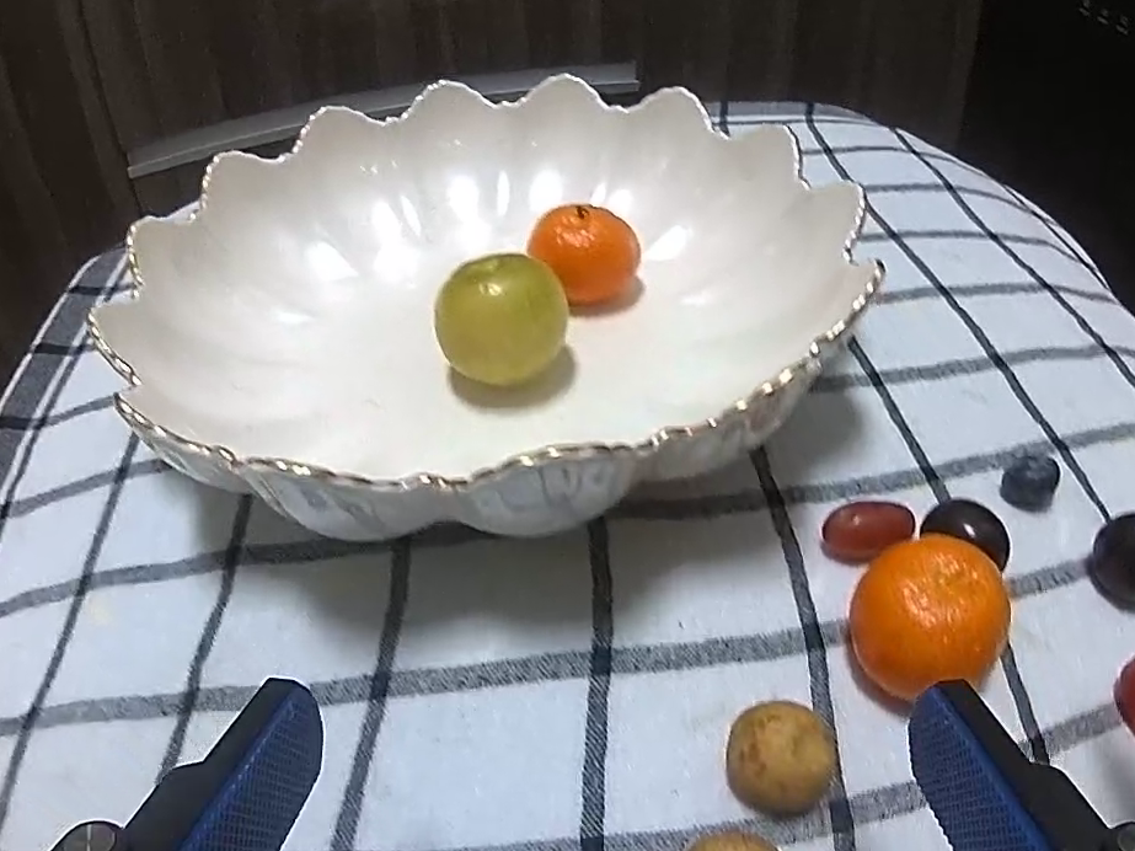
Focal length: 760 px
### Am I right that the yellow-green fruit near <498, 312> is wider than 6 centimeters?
No

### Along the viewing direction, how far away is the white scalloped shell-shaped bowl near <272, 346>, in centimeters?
~29 centimeters

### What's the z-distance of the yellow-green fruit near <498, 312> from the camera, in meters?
~0.24 meters

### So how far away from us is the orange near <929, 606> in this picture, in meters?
~0.17 meters

